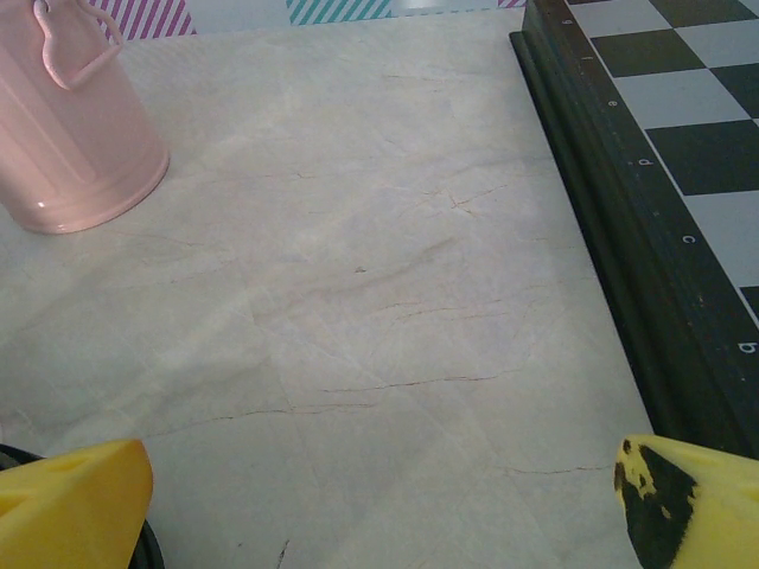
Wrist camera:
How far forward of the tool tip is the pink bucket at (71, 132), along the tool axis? 155mm
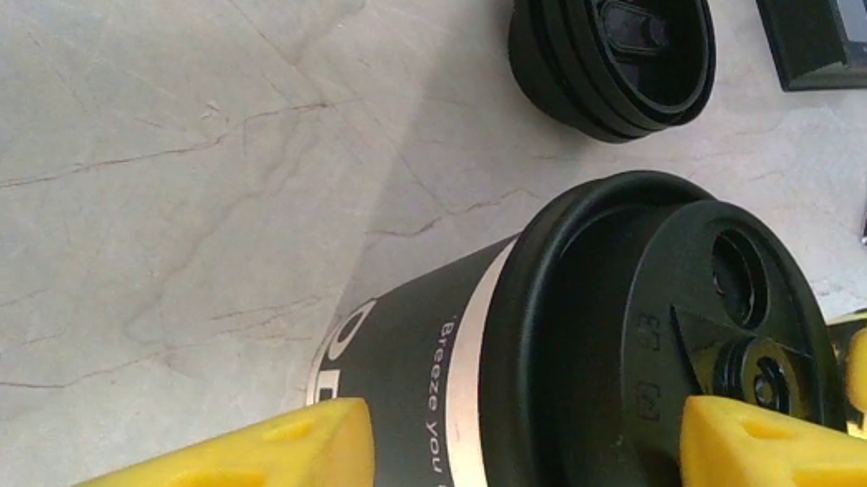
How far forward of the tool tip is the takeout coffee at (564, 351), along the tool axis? 15mm
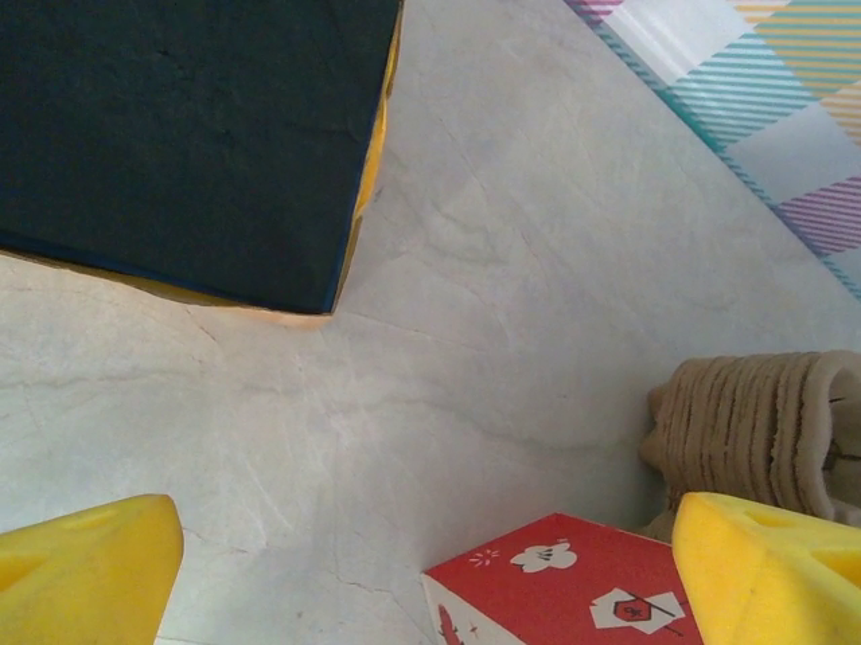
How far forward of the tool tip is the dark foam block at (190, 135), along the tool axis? 222mm
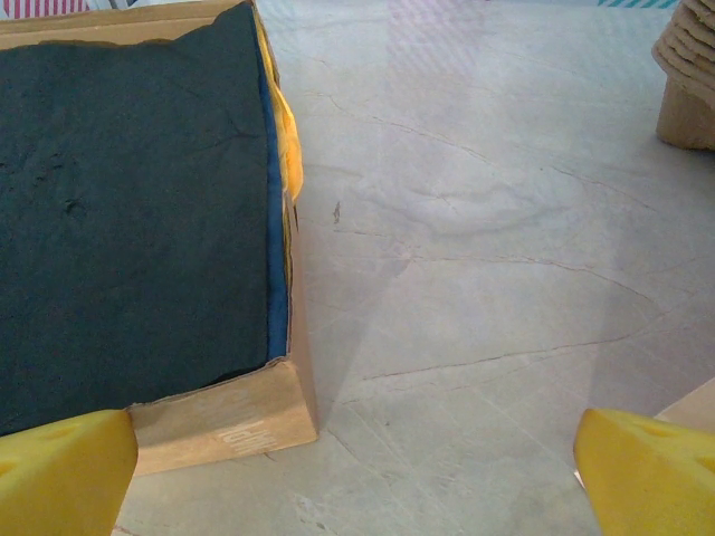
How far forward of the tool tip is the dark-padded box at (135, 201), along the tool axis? 77mm
